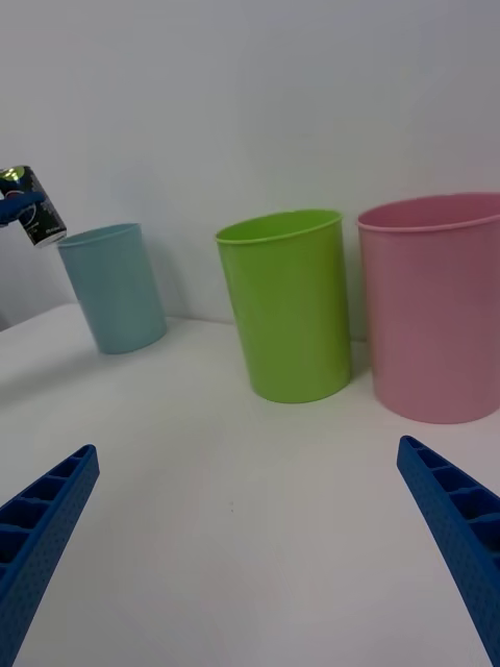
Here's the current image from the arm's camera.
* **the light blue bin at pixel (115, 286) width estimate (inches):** 5.6
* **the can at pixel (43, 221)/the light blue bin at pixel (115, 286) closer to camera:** can
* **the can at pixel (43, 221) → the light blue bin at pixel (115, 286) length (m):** 0.194
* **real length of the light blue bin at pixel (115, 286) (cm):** 25.8
